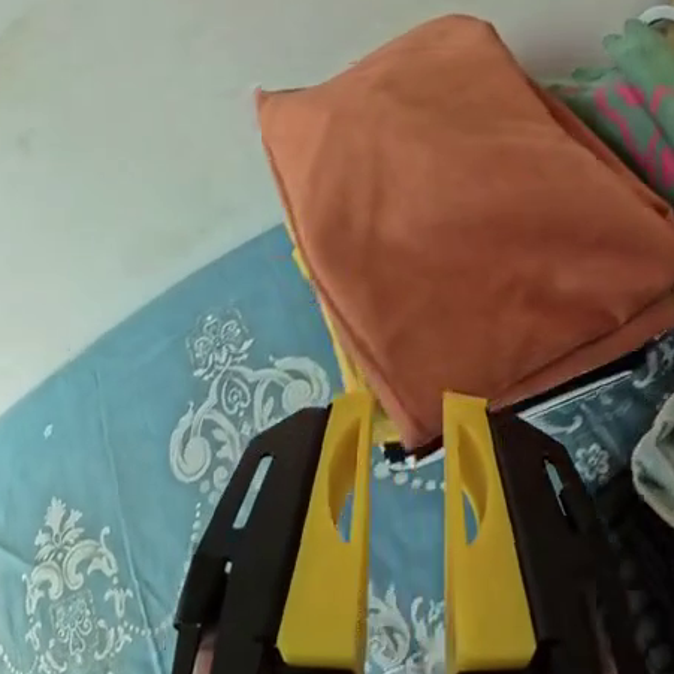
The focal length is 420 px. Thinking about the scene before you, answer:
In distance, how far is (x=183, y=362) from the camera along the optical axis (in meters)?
0.755

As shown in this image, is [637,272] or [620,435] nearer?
[637,272]

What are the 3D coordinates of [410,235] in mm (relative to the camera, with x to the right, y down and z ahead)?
(61, -88, 355)

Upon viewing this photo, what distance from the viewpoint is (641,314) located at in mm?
325

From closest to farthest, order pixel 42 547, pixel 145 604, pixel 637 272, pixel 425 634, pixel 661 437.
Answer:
pixel 661 437 < pixel 637 272 < pixel 425 634 < pixel 145 604 < pixel 42 547

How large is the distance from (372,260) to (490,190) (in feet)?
0.387

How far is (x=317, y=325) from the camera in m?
0.666

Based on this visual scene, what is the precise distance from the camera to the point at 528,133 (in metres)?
0.342

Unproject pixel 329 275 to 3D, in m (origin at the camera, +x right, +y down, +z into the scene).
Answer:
(-0.007, -0.052, 0.359)

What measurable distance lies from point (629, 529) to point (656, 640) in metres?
0.110

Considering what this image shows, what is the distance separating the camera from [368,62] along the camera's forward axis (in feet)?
1.365

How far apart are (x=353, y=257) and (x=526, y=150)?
7.18 inches

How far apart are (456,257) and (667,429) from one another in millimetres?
219

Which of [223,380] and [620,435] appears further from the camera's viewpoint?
[223,380]

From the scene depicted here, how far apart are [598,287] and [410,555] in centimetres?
35.3

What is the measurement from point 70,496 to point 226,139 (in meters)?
0.711

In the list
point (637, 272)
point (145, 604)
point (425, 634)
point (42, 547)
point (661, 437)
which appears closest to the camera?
point (661, 437)

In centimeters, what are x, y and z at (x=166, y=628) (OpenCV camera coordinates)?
(-25.4, 38.3, 46.9)

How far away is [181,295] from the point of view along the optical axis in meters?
0.868

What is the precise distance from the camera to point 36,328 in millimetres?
843

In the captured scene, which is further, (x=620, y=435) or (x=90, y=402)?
(x=90, y=402)

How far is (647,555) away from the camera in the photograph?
25.8 centimetres

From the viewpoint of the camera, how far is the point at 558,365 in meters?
0.326
